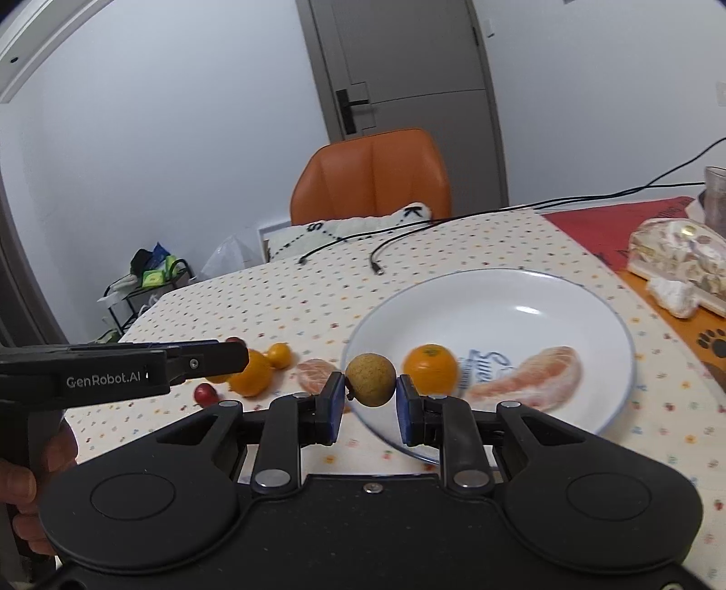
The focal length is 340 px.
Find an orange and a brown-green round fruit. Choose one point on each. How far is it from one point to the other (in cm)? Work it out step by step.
Orange: pixel (432, 367), depth ≈ 21.7 cm
Brown-green round fruit: pixel (369, 373), depth ≈ 13.3 cm
Gap in the image plane ≈ 4.3 cm
Depth gap = 21.7 - 13.3 = 8.4 cm
Straight-line distance = √(gap in the image plane² + depth gap²) = √(4.3² + 8.4²) = 9.4 cm
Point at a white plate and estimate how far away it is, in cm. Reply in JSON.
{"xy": [507, 314], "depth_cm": 27.9}
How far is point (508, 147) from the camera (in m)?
1.518
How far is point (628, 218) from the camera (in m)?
0.442
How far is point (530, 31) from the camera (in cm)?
89.7
